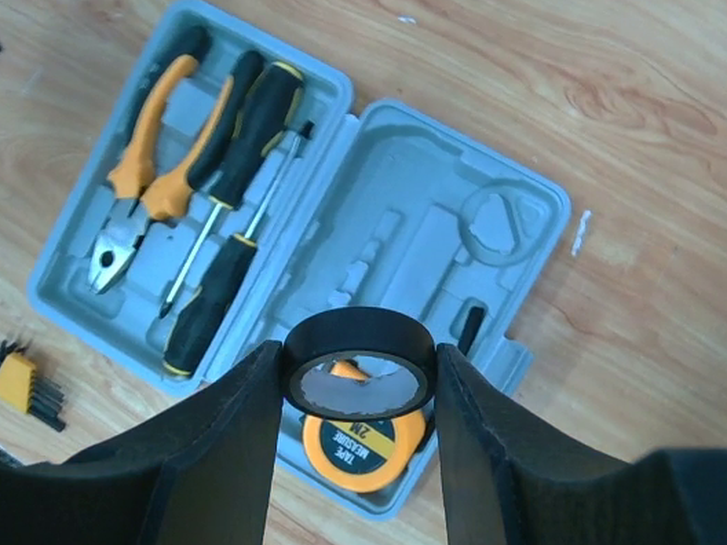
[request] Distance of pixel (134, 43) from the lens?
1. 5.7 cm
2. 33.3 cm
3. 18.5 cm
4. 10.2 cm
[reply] 2. 33.3 cm
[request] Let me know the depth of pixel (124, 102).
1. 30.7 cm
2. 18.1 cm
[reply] 1. 30.7 cm
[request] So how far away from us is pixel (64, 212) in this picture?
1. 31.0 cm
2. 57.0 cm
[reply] 1. 31.0 cm
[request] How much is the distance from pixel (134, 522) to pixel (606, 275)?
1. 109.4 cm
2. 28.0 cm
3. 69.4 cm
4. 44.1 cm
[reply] 2. 28.0 cm
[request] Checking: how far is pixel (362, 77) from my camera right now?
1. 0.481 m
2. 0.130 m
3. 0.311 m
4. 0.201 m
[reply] 3. 0.311 m
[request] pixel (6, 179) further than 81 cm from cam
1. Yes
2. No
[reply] 2. No
